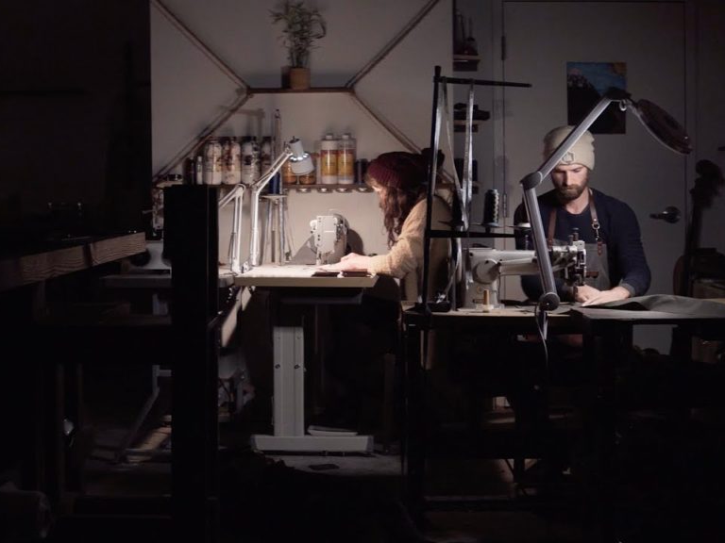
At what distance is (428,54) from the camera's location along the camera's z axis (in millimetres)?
5116

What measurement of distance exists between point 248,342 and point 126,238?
10.6 feet

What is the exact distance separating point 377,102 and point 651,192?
183 centimetres

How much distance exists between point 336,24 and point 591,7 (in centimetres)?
162

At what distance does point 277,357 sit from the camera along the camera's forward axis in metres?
4.29

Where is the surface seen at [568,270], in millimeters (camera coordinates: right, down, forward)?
(700, -5, 3222)

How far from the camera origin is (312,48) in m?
5.17

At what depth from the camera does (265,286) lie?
423 cm

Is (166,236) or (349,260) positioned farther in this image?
(349,260)

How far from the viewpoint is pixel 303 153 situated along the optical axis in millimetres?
4709

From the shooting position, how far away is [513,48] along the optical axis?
5690mm

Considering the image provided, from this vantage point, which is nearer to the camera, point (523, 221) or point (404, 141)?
point (523, 221)

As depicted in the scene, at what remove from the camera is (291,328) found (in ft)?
14.1

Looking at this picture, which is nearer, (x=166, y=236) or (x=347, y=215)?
(x=166, y=236)

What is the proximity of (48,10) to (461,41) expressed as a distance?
2.62 m

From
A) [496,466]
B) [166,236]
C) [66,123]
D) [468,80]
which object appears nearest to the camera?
[166,236]

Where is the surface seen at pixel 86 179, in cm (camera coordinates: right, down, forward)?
(-176, -59, 603)

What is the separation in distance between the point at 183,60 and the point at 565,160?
2.27 metres

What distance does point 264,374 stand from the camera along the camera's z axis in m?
5.32

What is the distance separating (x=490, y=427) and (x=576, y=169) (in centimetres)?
144

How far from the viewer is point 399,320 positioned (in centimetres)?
425

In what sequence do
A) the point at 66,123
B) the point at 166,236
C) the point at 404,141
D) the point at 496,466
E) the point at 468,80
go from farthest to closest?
the point at 66,123, the point at 404,141, the point at 496,466, the point at 468,80, the point at 166,236

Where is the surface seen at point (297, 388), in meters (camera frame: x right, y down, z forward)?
(-0.29, 0.53, 4.30)
